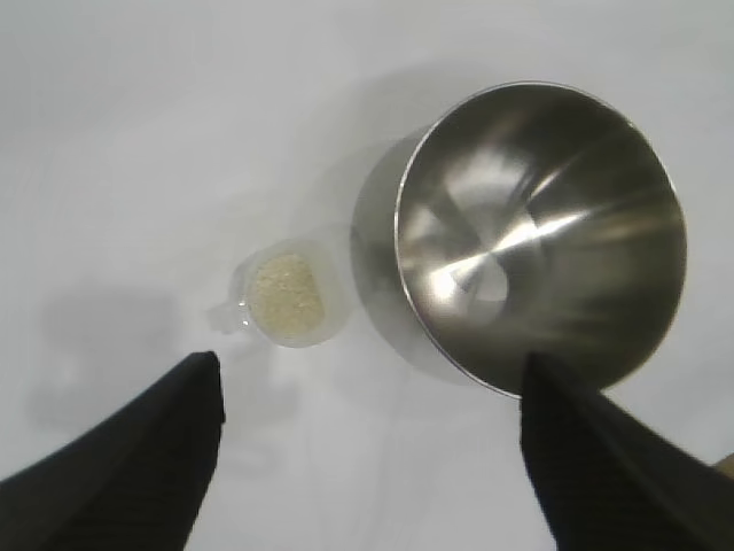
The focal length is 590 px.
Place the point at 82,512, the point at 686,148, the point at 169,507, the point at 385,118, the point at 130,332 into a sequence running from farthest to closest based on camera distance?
the point at 686,148
the point at 385,118
the point at 130,332
the point at 169,507
the point at 82,512

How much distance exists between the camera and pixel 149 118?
42.4 cm

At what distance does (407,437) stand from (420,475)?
0.029 metres

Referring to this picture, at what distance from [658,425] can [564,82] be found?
30.1 centimetres

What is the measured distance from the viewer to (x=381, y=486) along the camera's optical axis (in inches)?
17.17

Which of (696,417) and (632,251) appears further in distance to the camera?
(696,417)

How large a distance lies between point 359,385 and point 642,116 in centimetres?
34.9

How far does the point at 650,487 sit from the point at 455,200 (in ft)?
1.313

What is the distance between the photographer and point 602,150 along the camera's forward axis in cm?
43.2

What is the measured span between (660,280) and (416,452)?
0.214 metres

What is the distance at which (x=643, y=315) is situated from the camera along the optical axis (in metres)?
0.414

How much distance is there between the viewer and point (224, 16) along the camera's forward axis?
446mm

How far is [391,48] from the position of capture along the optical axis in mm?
477

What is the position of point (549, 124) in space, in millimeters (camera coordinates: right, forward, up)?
(127, 432, 98)

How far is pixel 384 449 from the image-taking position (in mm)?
440

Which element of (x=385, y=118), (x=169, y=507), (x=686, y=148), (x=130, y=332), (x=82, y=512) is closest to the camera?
(x=82, y=512)

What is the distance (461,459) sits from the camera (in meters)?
0.454

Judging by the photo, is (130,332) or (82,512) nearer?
(82,512)

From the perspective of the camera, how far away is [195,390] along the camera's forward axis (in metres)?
0.105

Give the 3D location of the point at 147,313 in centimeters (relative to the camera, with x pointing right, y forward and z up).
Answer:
(-15.6, 40.9, -3.7)

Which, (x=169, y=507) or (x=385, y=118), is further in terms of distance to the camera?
(x=385, y=118)

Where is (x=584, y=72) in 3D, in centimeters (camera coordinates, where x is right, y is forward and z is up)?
(18.2, 51.6, 16.2)

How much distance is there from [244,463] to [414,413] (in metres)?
0.128
